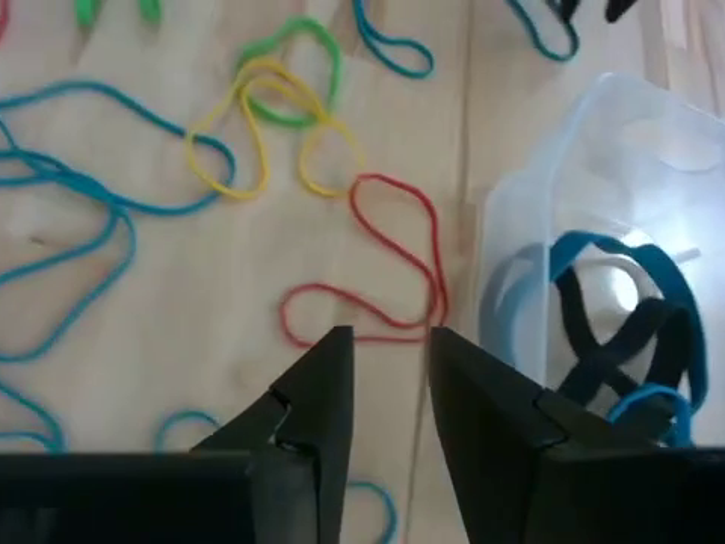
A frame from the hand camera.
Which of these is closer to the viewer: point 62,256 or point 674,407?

point 62,256

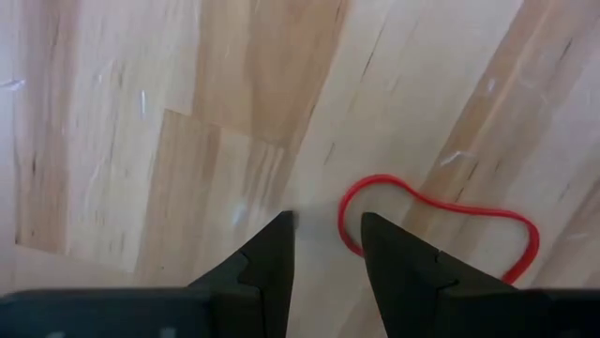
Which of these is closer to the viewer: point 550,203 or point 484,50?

point 484,50

